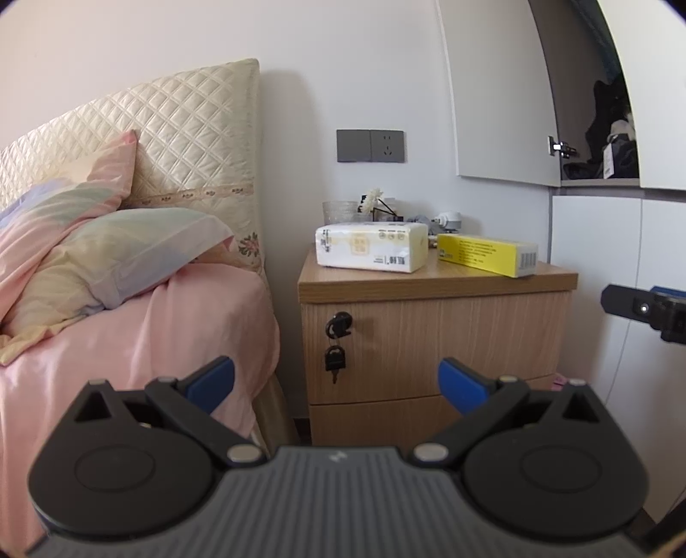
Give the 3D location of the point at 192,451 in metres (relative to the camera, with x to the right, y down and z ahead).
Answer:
(-0.032, 0.036, 0.056)

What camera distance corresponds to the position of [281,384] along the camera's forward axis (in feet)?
2.811

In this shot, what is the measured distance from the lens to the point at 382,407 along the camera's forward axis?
0.409 meters

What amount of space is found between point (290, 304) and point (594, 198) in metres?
0.853

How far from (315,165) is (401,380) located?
0.565m

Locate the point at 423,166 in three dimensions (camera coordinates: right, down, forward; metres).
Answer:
(0.213, -0.306, 0.761)

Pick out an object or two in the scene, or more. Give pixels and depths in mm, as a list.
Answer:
- wooden nightstand (433, 338): 389 mm
- yellow box (486, 253): 389 mm
- quilted cream headboard (171, 142): 589 mm
- tissue pack (371, 247): 393 mm
- bed (128, 335): 248 mm

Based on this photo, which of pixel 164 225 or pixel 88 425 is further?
pixel 164 225

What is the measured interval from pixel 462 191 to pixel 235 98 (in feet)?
2.018

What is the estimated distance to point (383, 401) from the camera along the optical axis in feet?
1.339

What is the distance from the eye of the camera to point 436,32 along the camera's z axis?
26.13 inches

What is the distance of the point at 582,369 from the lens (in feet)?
2.147

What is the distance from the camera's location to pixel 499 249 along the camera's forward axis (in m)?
0.367

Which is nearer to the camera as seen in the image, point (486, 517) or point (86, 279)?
point (486, 517)

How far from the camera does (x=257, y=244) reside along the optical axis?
0.687 meters

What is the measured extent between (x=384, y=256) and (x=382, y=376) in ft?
0.500

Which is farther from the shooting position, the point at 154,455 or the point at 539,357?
the point at 539,357

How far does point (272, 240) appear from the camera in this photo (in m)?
0.786
